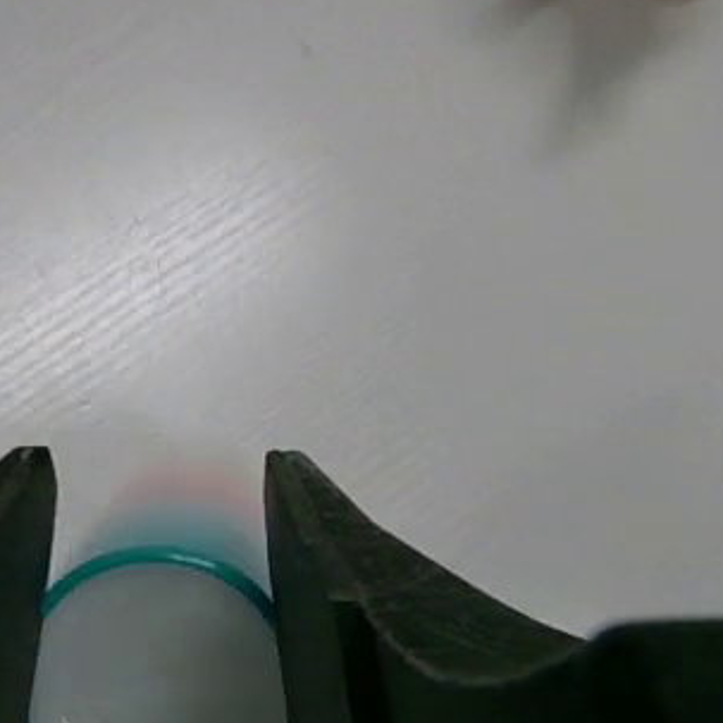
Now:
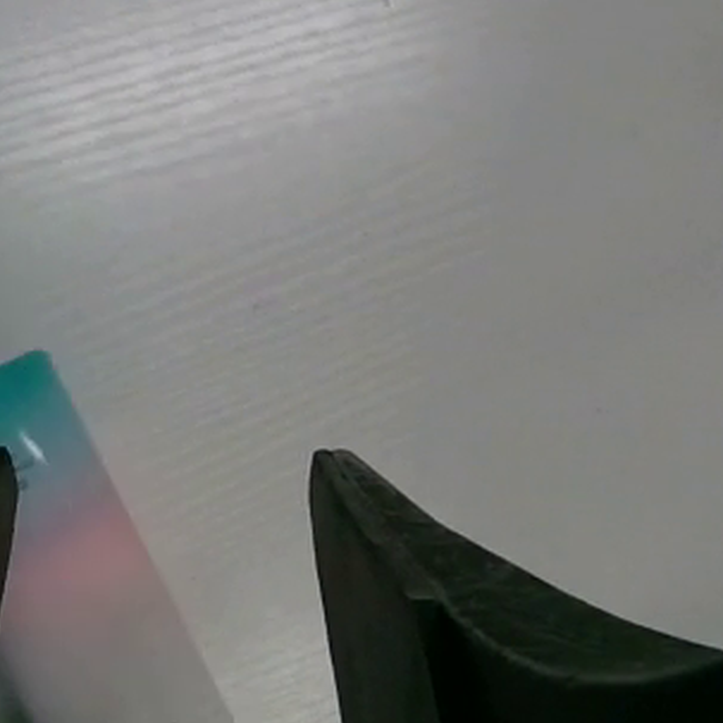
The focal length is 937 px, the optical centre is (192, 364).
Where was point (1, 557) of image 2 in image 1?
on the gripper
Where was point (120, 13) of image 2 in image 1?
out of view
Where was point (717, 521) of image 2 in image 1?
out of view
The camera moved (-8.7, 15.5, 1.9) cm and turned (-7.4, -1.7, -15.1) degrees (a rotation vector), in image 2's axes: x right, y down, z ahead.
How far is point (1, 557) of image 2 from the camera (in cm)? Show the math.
In image 1: it moves with the camera, so can't triangulate
Depth ≈ 14.6 cm
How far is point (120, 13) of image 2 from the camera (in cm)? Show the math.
In image 1: out of view, so can't triangulate
Depth ≈ 26.5 cm
